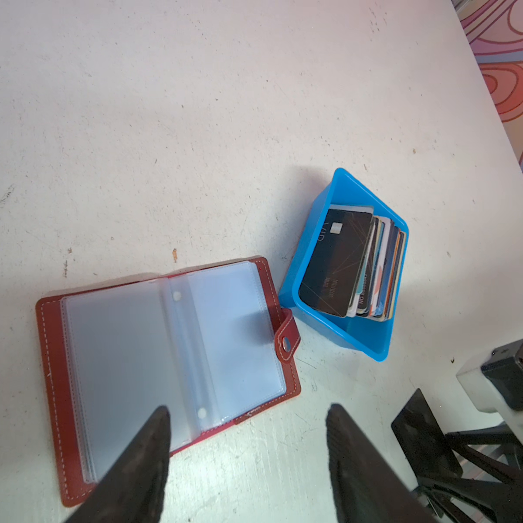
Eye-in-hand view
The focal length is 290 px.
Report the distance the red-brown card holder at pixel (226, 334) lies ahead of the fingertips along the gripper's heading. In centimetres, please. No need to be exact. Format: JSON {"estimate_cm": 10}
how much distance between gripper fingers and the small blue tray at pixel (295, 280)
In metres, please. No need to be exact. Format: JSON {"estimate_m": 0.12}
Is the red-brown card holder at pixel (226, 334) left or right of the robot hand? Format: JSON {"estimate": "left"}
